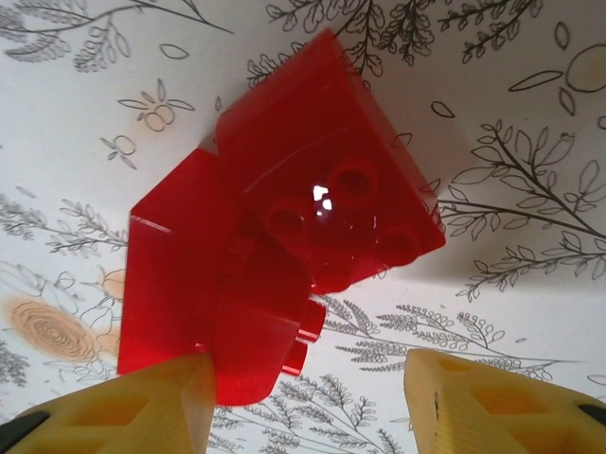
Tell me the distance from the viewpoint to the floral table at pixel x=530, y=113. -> 8 cm
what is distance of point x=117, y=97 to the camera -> 9 cm
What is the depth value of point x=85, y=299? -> 14 cm
